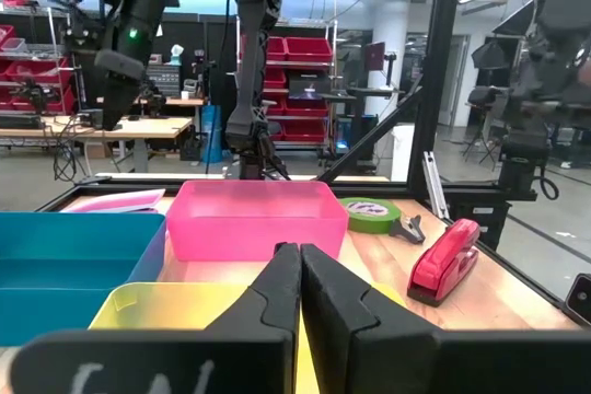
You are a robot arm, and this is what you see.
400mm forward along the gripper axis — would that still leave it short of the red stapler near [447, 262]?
No.
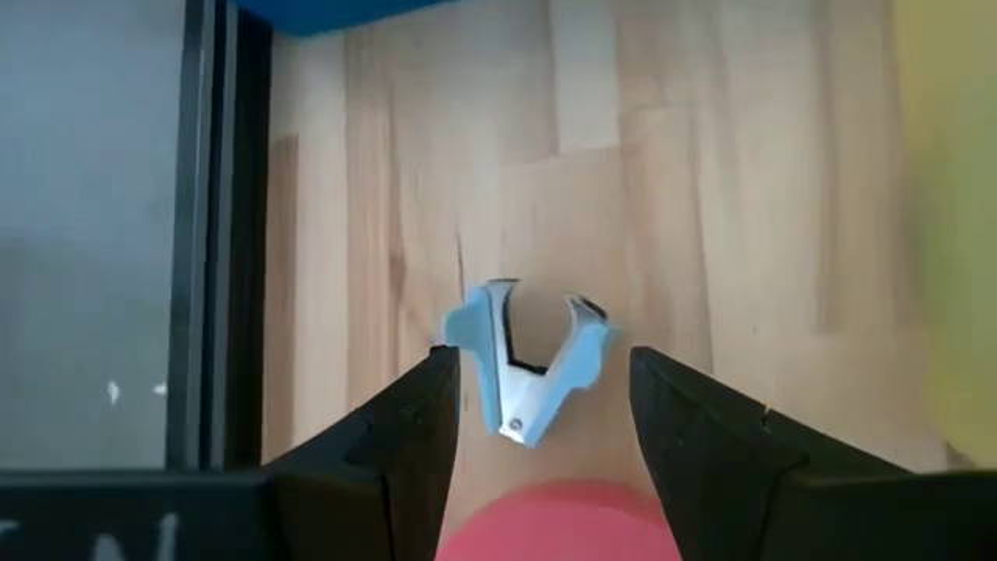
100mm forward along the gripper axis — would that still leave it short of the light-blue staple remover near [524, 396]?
No.
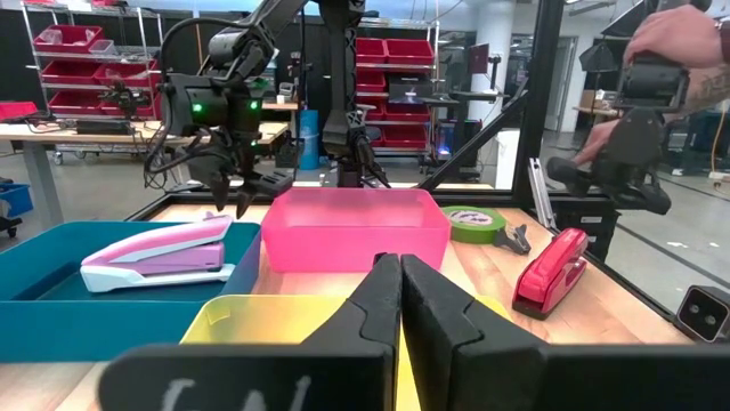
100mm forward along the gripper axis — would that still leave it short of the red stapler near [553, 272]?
Yes.
